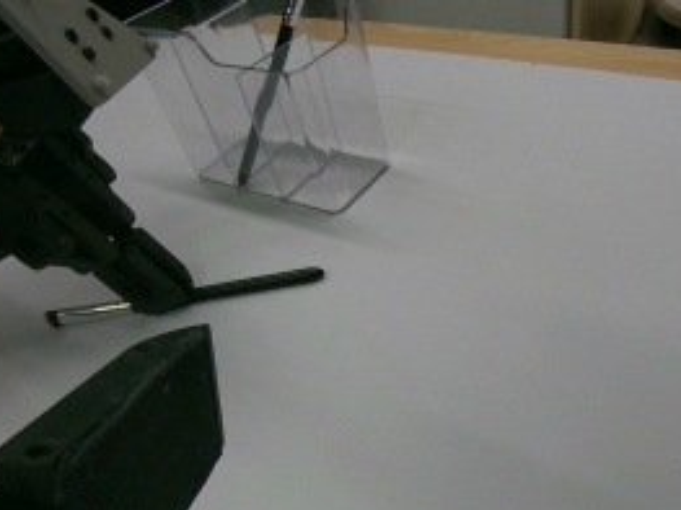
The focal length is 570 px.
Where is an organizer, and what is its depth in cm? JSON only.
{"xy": [267, 104], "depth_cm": 29.0}
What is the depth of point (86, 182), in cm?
25.6
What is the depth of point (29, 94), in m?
0.200
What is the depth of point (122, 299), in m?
0.275
